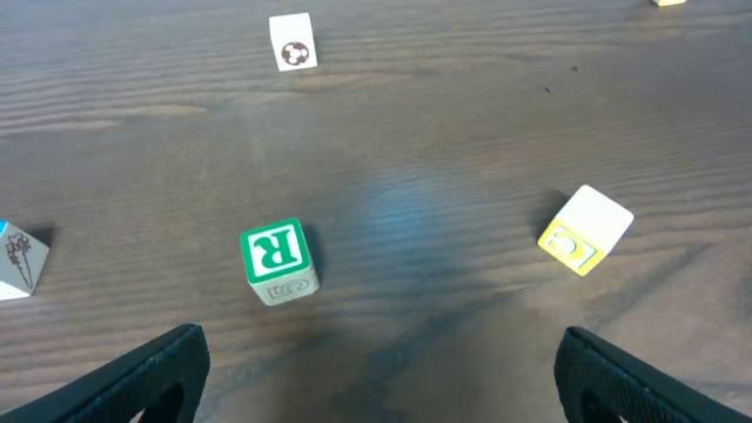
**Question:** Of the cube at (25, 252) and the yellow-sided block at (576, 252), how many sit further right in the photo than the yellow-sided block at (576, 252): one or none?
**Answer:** none

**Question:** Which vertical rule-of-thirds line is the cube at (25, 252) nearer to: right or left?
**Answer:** left

